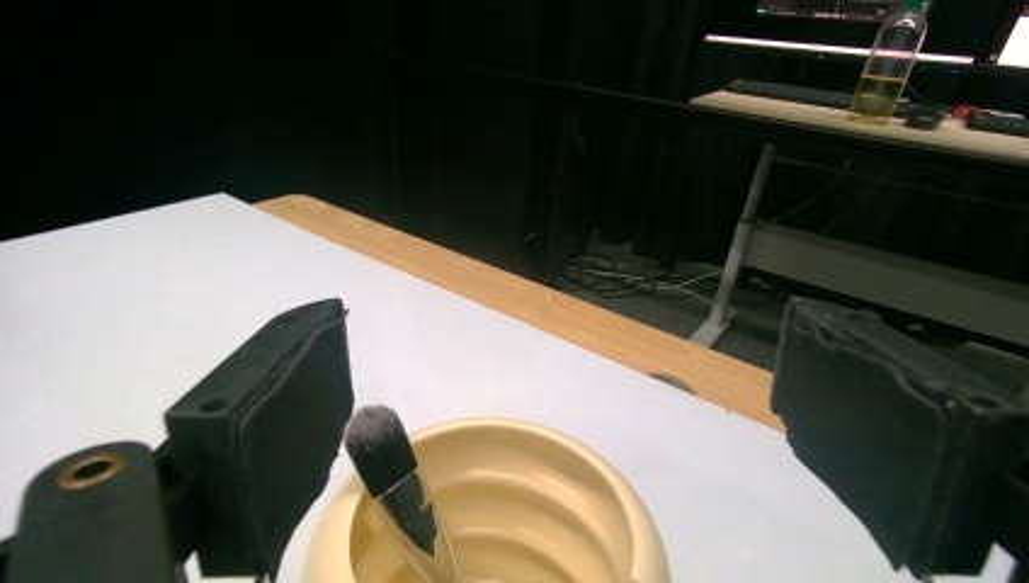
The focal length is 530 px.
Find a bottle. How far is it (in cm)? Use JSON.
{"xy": [906, 27], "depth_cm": 97.9}
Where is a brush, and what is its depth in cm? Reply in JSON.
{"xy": [377, 443], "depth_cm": 15.4}
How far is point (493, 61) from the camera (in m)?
1.572
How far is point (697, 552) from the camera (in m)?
0.257
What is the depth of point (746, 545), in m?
0.263
